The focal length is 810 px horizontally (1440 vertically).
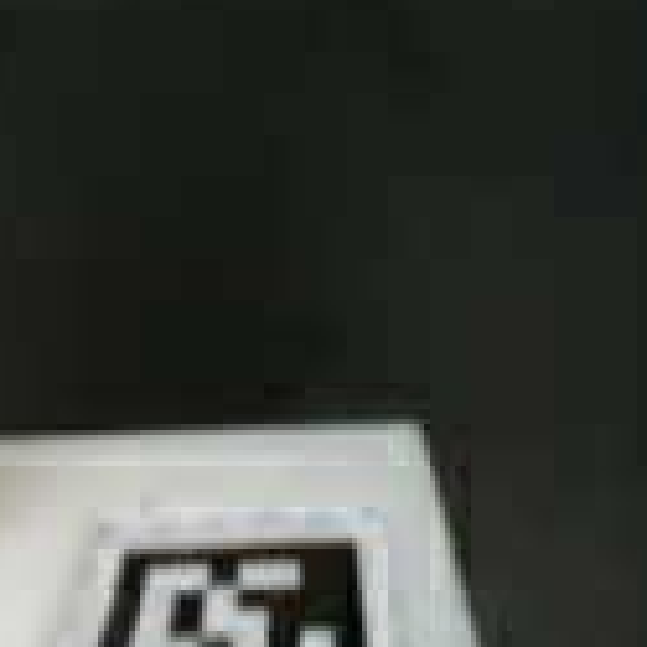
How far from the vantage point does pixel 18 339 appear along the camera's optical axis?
0.138 metres

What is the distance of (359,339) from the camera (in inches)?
5.55

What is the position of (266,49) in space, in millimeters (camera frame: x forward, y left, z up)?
(133, 9, 25)

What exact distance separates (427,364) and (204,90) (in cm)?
4.6

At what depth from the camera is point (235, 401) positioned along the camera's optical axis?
0.465 feet

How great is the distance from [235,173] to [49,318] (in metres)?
0.035

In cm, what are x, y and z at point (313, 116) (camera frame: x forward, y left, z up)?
(13.5, 0.2, 1.9)

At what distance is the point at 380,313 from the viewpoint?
14.0 centimetres

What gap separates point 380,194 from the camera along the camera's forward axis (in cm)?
13.7

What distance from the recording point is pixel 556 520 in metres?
0.147

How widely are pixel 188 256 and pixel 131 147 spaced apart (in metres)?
0.014

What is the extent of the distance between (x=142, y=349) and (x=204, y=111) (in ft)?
0.084

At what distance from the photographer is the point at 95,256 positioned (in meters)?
0.137

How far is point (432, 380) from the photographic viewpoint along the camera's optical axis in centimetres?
14.3

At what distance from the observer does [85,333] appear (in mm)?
139

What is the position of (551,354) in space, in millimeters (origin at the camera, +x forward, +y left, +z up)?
(143, -40, -3)

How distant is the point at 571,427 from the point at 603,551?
1.5 centimetres

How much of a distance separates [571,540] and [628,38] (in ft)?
0.164
